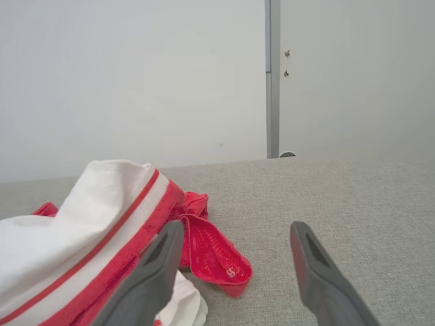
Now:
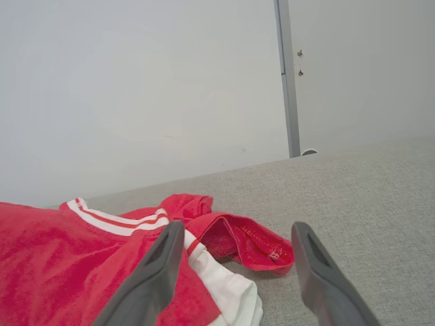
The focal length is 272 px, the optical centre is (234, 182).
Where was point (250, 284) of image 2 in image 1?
[193, 292]
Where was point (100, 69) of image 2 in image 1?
[78, 45]
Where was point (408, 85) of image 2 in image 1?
[390, 98]
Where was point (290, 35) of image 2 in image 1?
[279, 34]
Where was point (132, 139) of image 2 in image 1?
[107, 121]
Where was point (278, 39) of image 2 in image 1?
[266, 36]
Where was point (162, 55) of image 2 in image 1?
[145, 38]
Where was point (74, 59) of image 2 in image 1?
[50, 31]
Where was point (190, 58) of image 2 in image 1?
[174, 44]
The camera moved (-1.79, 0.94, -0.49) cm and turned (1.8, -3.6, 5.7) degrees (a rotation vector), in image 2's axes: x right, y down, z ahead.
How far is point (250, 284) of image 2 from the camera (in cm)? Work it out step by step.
Same point in image 1: (193, 292)
Lens distortion: small
With the camera's turn undone = (193, 292) rotated by (-1.8, 3.6, -5.7) degrees = (221, 304)
Parallax in x = 221 - 250 = -29 px
Pixels from centre = 221 - 234 = -13 px
Depth = (focal length × move right - pixels from centre × move ahead) / parallax = (272 × (-1.79) - (-13) × (-0.49)) / (-29) = (-486.88 - 6.37) / (-29) = -493.25 / (-29) = 17.0 cm
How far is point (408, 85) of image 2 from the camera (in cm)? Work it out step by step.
Same point in image 1: (390, 98)
Lens distortion: small
With the camera's turn undone = (390, 98) rotated by (-1.8, 3.6, -5.7) degrees = (403, 88)
Parallax in x = 403 - 408 = -5 px, too small to triangulate
Depth by eye ≈ 57.3 cm
